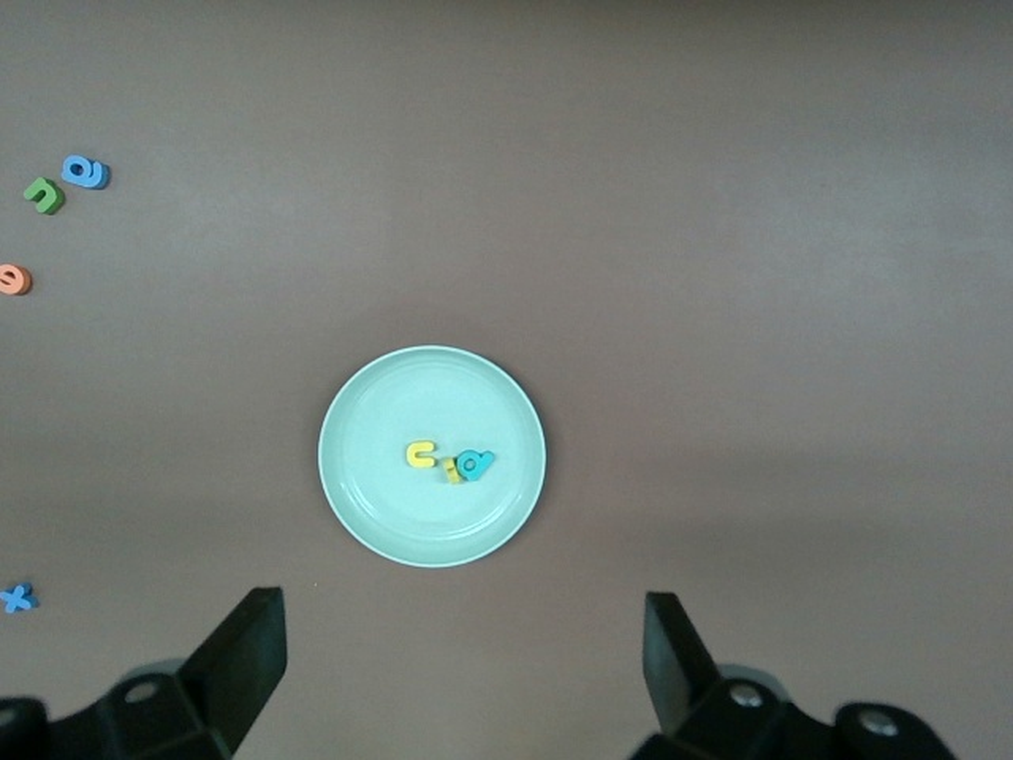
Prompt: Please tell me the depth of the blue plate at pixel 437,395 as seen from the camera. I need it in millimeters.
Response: 547mm

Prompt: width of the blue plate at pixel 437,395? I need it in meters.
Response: 0.199m

